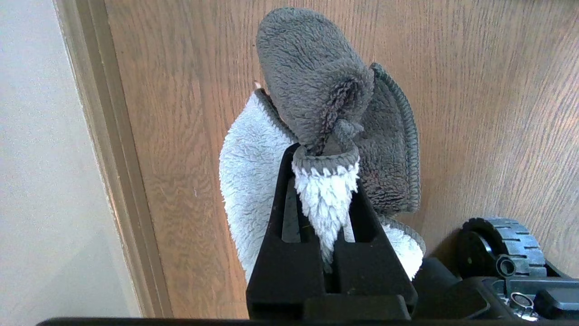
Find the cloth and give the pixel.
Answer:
(316, 104)

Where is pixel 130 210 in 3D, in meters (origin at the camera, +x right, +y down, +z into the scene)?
(-0.251, 0.066, 0.467)

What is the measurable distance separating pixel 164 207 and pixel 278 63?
47.5cm

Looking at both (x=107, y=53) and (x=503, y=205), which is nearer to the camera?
(x=107, y=53)

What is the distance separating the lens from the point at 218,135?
47.2cm

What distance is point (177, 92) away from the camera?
0.442m

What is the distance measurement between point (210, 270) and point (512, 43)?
25.06 inches

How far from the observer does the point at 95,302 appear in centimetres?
42.3

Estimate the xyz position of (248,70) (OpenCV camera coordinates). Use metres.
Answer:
(-0.059, -0.144, 0.432)

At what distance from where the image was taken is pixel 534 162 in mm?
491

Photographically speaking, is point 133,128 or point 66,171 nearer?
point 66,171

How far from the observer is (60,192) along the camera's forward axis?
13.79 inches

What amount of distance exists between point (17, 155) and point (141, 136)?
184mm

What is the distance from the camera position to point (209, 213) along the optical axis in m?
0.534

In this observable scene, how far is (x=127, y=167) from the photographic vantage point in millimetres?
454

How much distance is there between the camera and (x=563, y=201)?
0.520m

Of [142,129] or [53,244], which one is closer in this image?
[53,244]

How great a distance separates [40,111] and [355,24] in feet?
1.303
